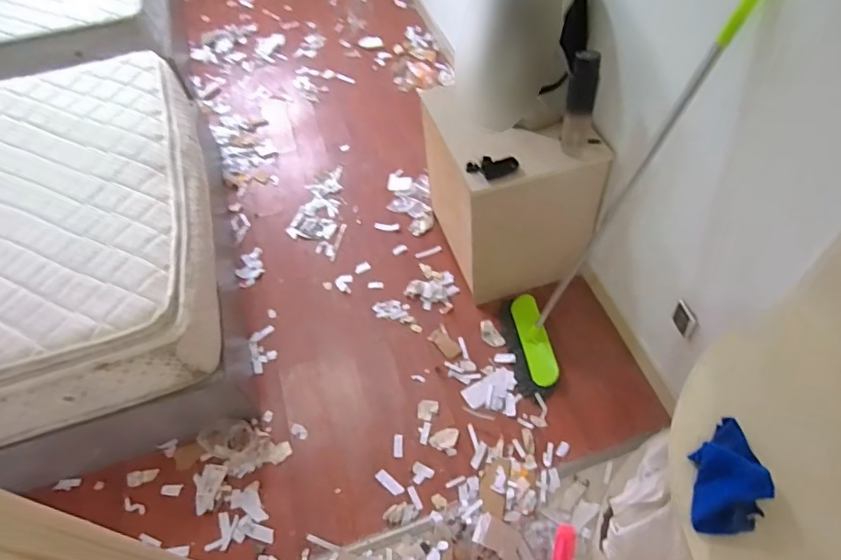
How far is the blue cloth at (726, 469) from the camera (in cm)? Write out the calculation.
Edges: (730, 417), (730, 535)
True span: about 18.8 cm
Span in the image = 535 - 417 = 118 px
Focal length: about 500 px
Depth = focal length * true span / span in the image = 500 * 18.8 / 118 = 79.7 cm
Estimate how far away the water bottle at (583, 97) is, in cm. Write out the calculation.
Edges: (589, 50), (570, 156)
True span: about 30.3 cm
Span in the image = sqrt((589 - 570)^2 + (156 - 50)^2) = 108 px
Depth = focal length * true span / span in the image = 500 * 30.3 / 108 = 140.3 cm
